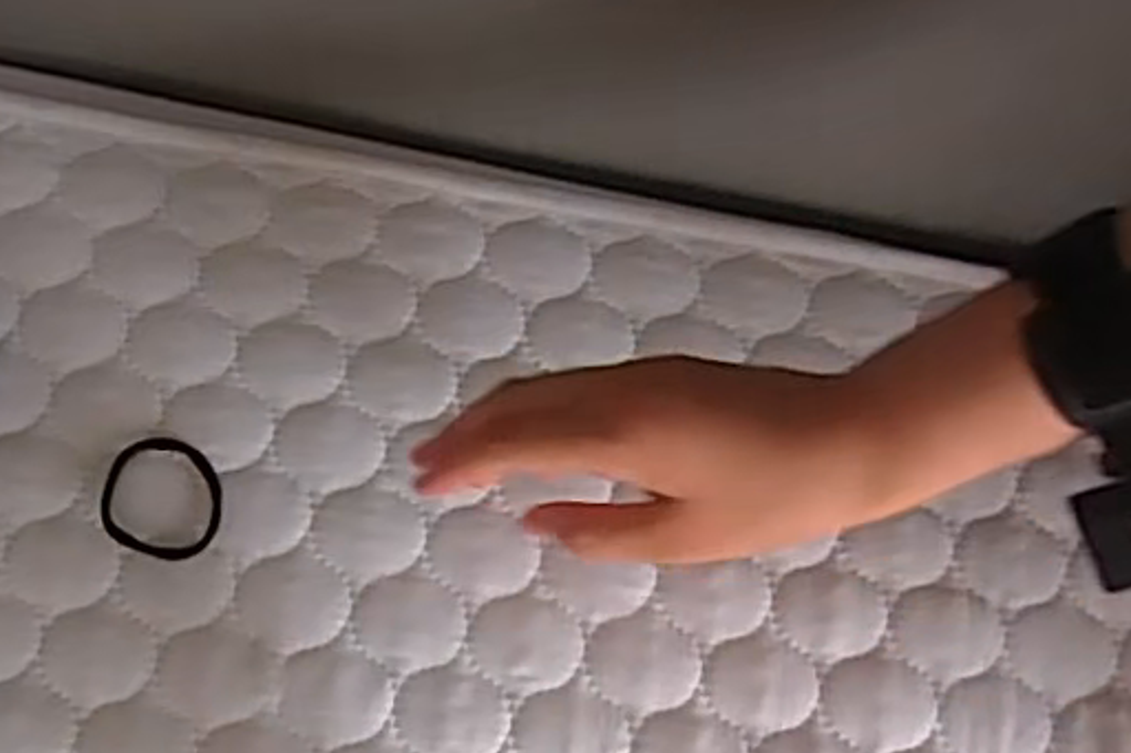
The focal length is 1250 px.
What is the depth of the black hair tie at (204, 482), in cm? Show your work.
Edge pixels: (98, 499), (224, 499)
Actual size ≈ 4.8 cm
Size in pixels = 224 - 98 = 126 px
Distance = focal length × actual size / size in pixels = 1250 × 4.8 / 126 = 47.6 cm
